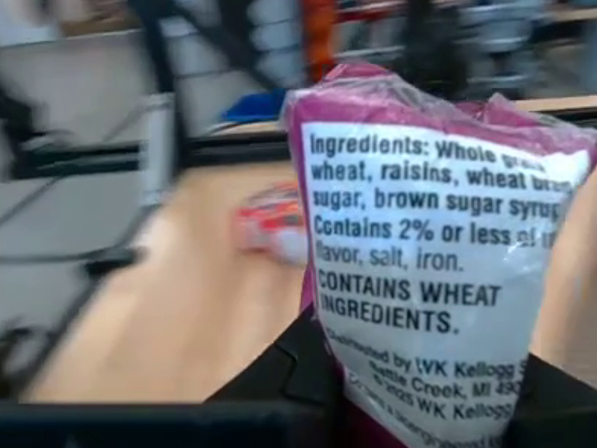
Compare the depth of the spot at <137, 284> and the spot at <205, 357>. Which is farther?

It's the spot at <137, 284>.

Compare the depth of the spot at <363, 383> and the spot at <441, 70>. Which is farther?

It's the spot at <441, 70>.

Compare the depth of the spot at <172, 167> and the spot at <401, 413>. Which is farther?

It's the spot at <172, 167>.

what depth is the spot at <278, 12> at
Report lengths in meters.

Its depth is about 2.578 m.

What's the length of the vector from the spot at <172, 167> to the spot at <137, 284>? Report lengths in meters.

The distance is about 0.249 m.

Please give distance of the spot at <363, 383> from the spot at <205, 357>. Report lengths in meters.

Straight line: 0.328 m.

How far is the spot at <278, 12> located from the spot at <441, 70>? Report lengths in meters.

Estimated: 2.197 m.

